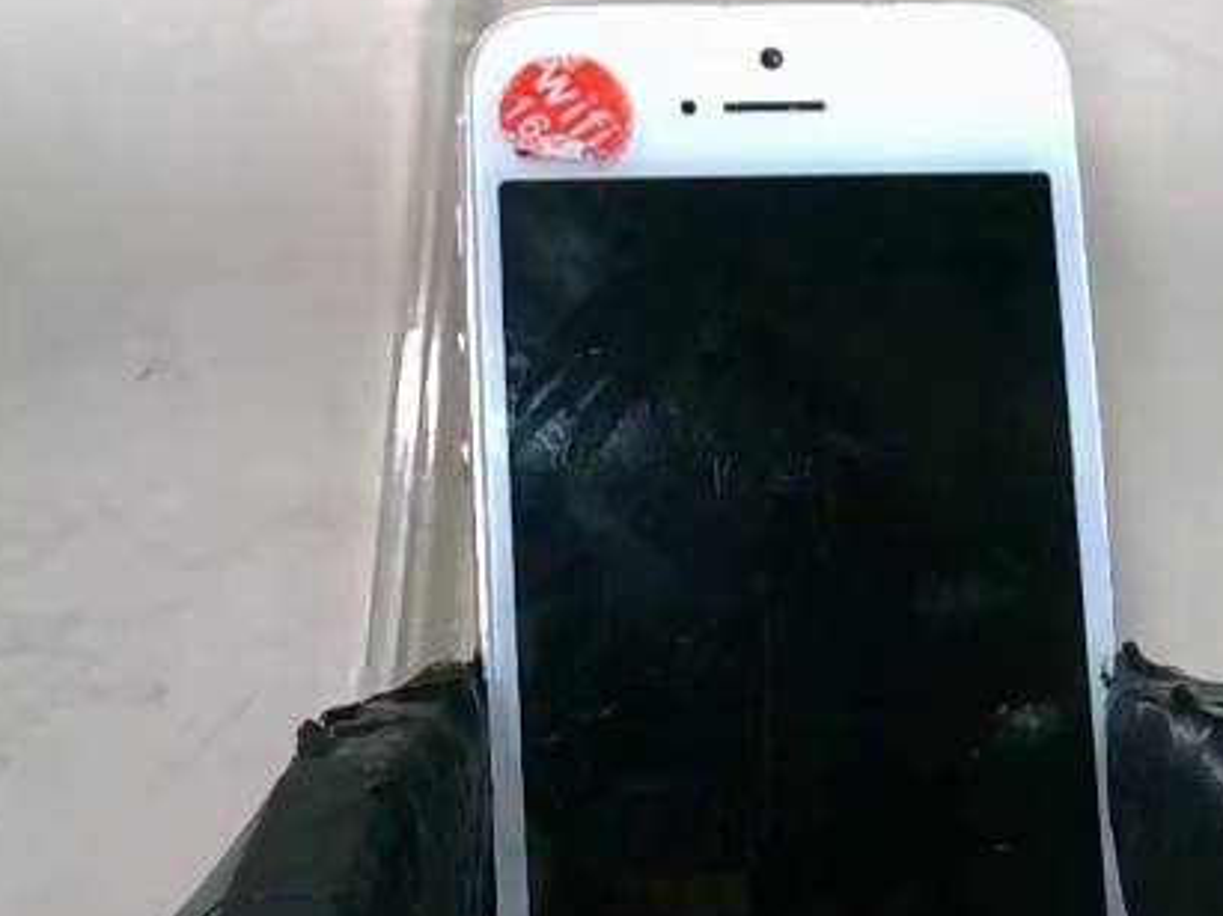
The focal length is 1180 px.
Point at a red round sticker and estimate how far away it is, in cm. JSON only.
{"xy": [551, 105], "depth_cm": 10.1}
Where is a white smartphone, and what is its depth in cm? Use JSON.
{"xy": [793, 682], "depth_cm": 9.8}
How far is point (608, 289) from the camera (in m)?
0.10
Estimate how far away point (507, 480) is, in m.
0.10
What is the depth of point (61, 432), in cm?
10.8
